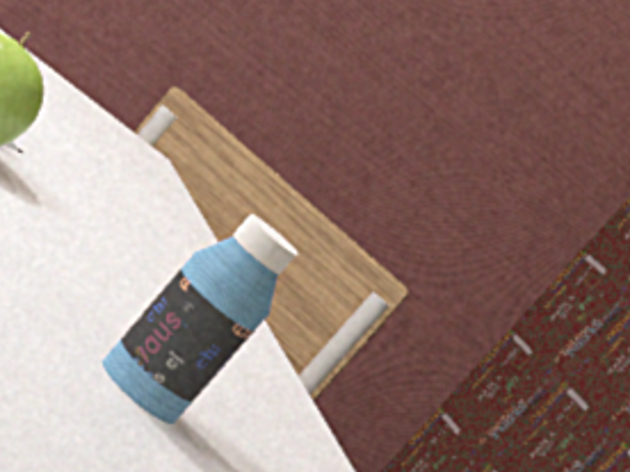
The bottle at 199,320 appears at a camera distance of 0.801 m.
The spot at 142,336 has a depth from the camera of 0.809 m.
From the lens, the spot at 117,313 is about 0.937 m away.
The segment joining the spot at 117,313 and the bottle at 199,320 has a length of 0.147 m.
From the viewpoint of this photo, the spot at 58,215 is 1.043 m away.
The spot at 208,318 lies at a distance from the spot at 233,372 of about 0.237 m.
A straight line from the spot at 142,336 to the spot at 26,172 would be 0.309 m long.
